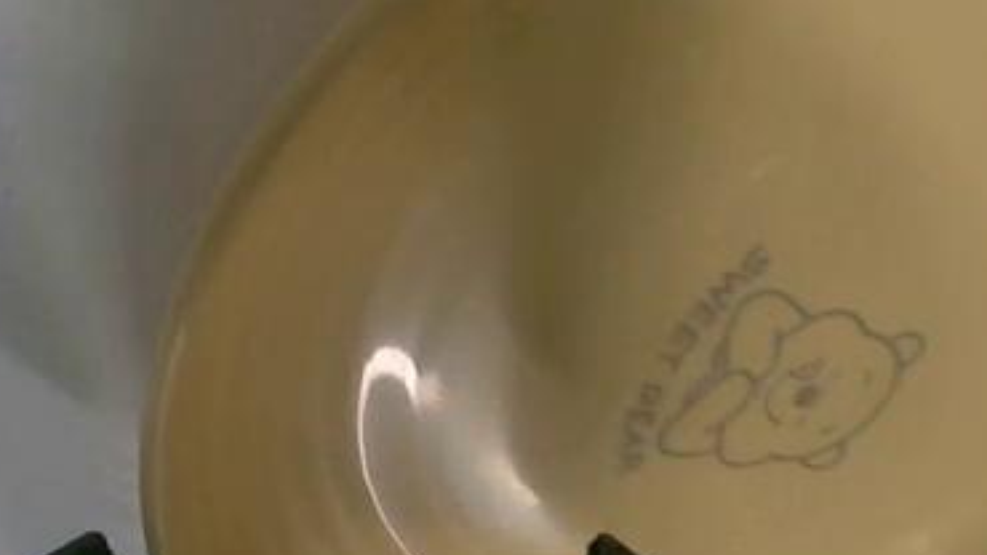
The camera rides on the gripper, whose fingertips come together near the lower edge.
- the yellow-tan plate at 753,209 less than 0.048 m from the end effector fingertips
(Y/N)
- N.
